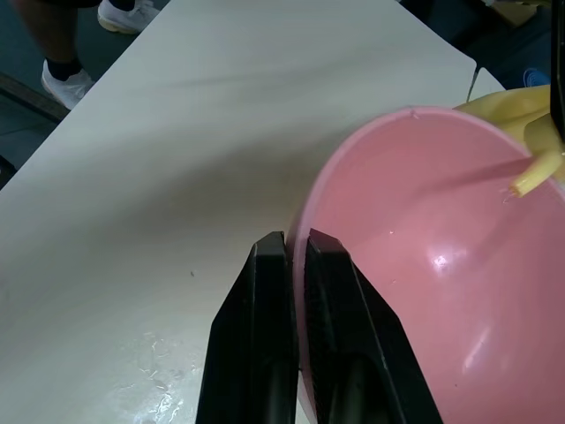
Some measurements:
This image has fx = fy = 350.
[request] Please tell me the depth of the spot at 231,343 as seen from the camera.
[reply] approx. 6.3 cm
[request] Please tell me the depth of the spot at 550,222 as seen from the camera.
[reply] approx. 14.3 cm
[request] Please tell me the depth of the spot at 473,200 as seen from the camera.
[reply] approx. 14.9 cm
[request] Please tell me the depth of the spot at 237,154 as seen from the camera.
[reply] approx. 29.9 cm
[request] Please tell me the depth of the spot at 269,102 as seen from the camera.
[reply] approx. 33.5 cm
[request] Please tell me the depth of the spot at 458,113 as seen from the camera.
[reply] approx. 11.8 cm
[request] From the camera, how far is the spot at 393,115?
[reply] approx. 10.6 cm
[request] What's the 3D distance the spot at 269,102 to the spot at 393,115?
[reply] approx. 24.6 cm
